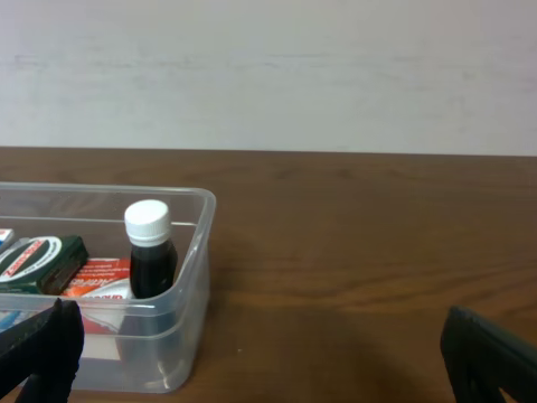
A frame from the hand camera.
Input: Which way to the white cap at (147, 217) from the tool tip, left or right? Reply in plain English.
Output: Left for the white cap at (147, 217).
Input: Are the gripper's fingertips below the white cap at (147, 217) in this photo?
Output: Yes.
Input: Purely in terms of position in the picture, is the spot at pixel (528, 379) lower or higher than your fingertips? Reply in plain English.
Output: The spot at pixel (528, 379) is lower in the picture.
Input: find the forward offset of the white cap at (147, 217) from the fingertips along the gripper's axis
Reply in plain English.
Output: 0.139 m ahead.
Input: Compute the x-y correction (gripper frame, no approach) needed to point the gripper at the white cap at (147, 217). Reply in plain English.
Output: Move the gripper 0.076 m to the left and 0.038 m down.
